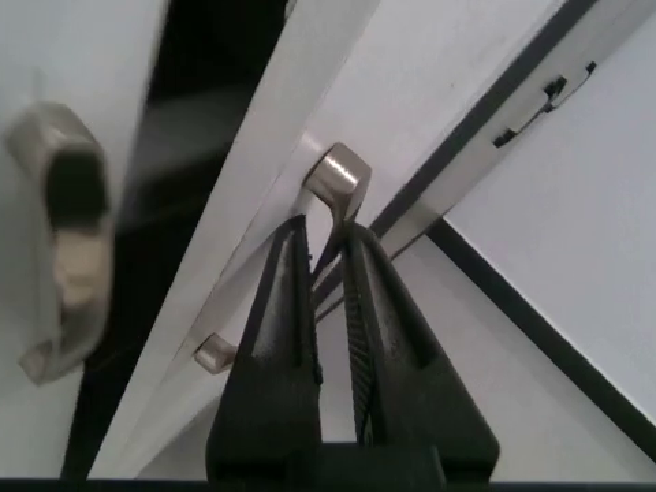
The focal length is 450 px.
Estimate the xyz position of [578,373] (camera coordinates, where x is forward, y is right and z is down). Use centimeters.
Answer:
(127.9, 68.7, 35.3)

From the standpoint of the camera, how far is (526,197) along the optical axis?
3.882 feet

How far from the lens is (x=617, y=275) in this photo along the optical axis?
3.746 feet

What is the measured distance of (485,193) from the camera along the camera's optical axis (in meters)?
1.233

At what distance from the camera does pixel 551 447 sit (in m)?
1.146

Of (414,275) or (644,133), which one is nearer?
(644,133)

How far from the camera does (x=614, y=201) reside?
107.8 cm

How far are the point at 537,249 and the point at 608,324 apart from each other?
0.258 metres

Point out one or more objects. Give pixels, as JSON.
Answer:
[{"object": "barely ajar cabinet door", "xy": [433, 69]}, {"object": "handle", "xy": [339, 174]}]

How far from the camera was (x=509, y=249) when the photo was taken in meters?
1.265

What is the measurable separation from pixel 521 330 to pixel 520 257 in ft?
0.751

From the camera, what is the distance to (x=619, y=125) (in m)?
1.009

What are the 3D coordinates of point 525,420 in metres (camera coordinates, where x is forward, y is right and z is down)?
(1.150, 0.491, 0.437)

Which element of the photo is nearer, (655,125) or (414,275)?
(655,125)

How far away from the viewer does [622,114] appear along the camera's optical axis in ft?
3.270

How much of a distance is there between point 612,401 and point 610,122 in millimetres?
736

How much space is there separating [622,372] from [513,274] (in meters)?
0.369
